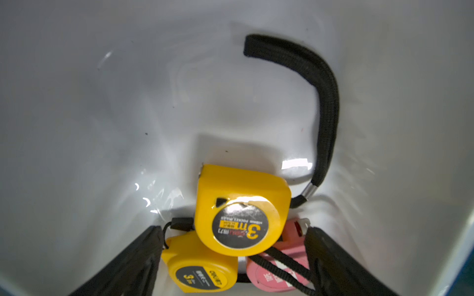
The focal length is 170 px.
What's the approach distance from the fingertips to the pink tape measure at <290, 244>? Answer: ~1.6 centimeters
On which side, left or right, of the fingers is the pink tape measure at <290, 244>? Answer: Right
